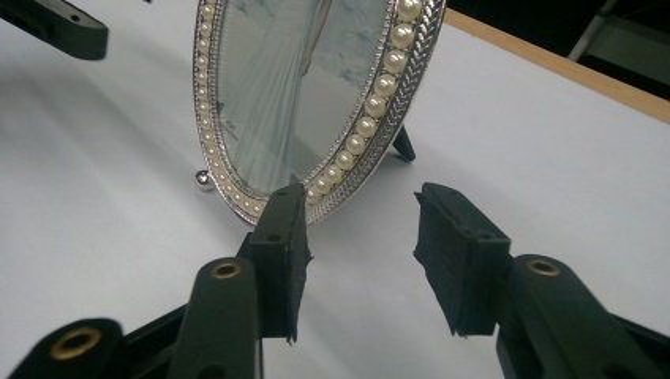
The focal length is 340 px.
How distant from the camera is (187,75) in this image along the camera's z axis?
26.9 centimetres

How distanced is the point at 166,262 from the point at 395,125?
13.0 centimetres

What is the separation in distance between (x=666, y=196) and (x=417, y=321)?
22.3 cm

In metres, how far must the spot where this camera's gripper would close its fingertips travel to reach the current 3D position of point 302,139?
0.05

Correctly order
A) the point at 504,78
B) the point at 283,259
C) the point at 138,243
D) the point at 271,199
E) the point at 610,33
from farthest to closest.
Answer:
the point at 610,33, the point at 504,78, the point at 138,243, the point at 271,199, the point at 283,259

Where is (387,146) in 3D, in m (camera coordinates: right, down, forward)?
(0.019, -0.015, 0.120)

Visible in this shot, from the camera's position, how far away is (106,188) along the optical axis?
193mm

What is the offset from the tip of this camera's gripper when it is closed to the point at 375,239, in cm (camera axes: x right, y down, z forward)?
(1.4, 2.2, 8.0)

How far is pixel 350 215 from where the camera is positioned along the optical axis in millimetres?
201

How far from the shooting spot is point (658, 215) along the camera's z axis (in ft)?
0.76

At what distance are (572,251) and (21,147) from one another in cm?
33.6

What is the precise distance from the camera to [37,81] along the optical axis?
24.3cm

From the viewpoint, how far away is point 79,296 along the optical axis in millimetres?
154

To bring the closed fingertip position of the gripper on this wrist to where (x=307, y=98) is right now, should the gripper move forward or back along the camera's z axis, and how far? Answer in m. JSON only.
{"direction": "forward", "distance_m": 0.029}

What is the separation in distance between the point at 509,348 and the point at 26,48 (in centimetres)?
36.6

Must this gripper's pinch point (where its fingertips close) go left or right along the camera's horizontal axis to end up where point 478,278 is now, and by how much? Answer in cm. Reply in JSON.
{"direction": "right", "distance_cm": 2.2}

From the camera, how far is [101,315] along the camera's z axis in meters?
0.15

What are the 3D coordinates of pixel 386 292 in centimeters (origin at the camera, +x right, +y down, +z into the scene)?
(2.6, 5.2, 17.3)

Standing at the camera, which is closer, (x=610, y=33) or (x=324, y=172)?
(x=324, y=172)

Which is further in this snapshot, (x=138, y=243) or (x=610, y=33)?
(x=610, y=33)

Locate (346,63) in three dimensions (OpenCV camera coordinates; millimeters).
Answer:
(5, -46, 127)

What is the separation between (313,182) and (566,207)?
0.18 meters

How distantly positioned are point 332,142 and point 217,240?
0.290 ft

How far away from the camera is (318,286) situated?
0.17 meters

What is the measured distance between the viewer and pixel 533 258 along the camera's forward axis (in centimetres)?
7.0

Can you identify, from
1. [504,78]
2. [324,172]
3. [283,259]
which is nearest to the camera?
[283,259]

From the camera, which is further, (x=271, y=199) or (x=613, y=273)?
(x=613, y=273)
